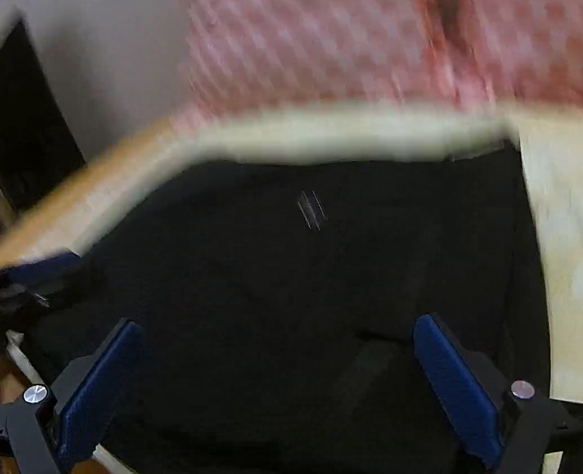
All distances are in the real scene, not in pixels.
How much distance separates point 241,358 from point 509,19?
17.19 inches

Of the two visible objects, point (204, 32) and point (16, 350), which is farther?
point (204, 32)

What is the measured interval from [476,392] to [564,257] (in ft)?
0.473

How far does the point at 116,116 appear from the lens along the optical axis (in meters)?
0.909

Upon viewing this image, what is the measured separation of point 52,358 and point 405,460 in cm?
23.0

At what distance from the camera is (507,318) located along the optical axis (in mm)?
133

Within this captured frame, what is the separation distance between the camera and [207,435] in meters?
0.133

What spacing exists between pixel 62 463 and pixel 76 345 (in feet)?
0.611

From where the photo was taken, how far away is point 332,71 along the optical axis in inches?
16.86

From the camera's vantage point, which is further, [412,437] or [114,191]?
[114,191]

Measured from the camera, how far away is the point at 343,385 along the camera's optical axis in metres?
0.138

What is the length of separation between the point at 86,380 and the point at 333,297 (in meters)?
0.132

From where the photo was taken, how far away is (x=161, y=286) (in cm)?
22.9

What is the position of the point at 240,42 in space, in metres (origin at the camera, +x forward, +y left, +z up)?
(0.472, 0.077, 0.298)

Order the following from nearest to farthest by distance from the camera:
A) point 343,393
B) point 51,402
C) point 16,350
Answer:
point 51,402
point 343,393
point 16,350

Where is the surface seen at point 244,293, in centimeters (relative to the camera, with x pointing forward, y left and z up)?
(20.4, 2.8, -3.4)

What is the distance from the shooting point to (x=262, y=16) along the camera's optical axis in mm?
437

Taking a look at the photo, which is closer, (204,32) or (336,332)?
(336,332)

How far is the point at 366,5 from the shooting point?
373 millimetres

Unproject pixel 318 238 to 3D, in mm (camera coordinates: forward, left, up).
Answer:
(223, -17, -1)

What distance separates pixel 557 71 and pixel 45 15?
131.9cm

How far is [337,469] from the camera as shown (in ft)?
0.351

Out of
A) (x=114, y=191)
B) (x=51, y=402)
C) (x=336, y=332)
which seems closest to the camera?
(x=51, y=402)
